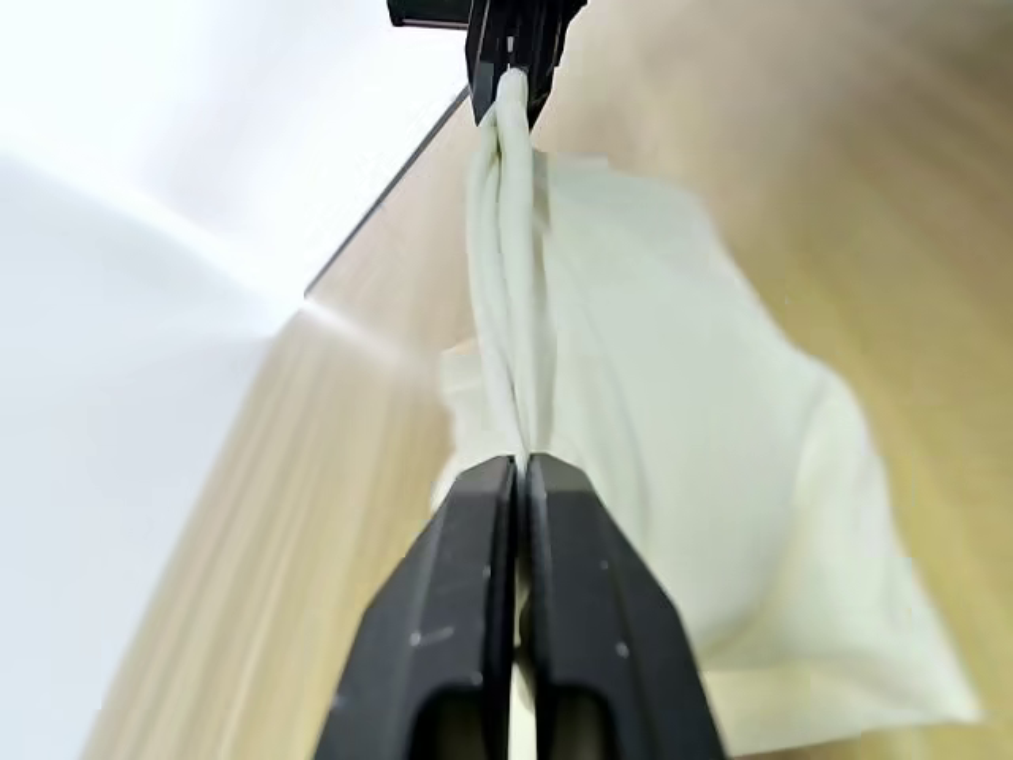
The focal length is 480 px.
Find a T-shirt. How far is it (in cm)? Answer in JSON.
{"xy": [679, 459], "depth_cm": 15.5}
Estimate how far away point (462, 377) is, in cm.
30.9
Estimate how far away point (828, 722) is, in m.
0.113
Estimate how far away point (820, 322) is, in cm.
16.6
